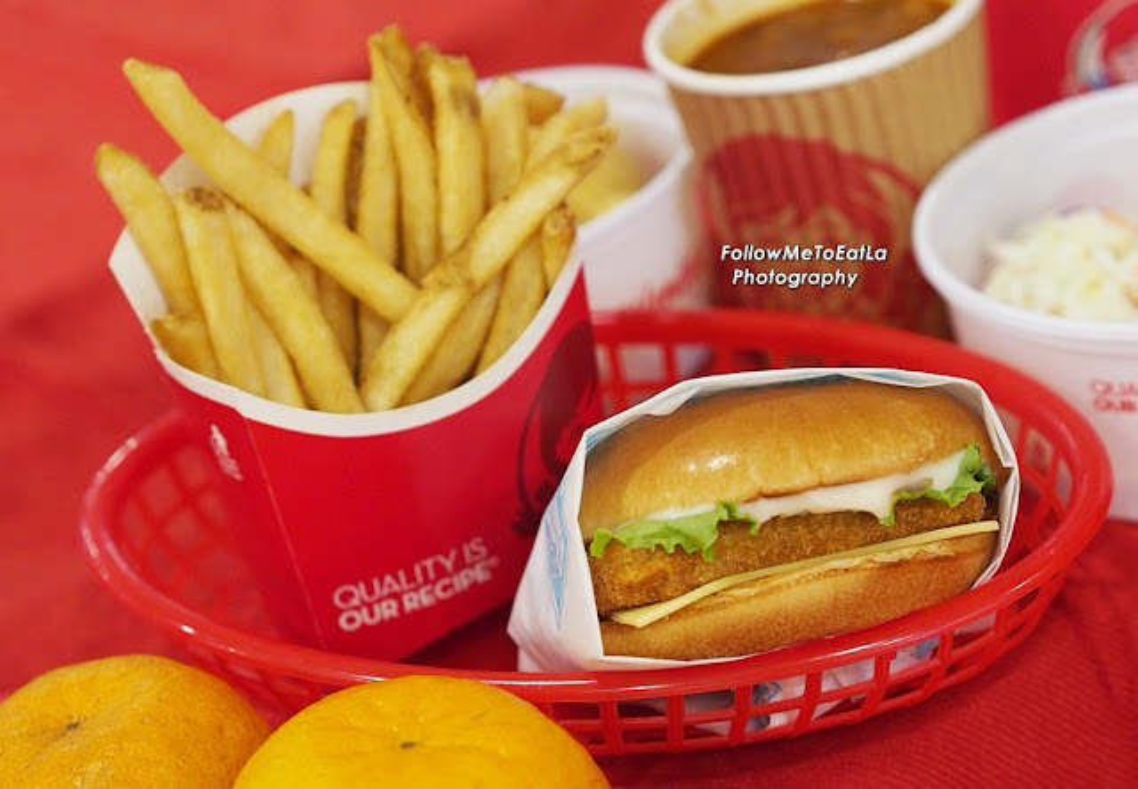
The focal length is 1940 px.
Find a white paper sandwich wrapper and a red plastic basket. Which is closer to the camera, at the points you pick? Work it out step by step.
White paper sandwich wrapper: pixel (562, 546), depth ≈ 45.8 cm
Red plastic basket: pixel (630, 709), depth ≈ 51.1 cm
Depths: 45.8 < 51.1
Closer to the camera: white paper sandwich wrapper
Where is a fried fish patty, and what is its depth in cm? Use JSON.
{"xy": [760, 548], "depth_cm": 44.6}
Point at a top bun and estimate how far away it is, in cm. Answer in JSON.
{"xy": [772, 445], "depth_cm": 44.4}
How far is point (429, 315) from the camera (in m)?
0.50
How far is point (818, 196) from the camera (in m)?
0.61
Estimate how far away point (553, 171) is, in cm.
50.6
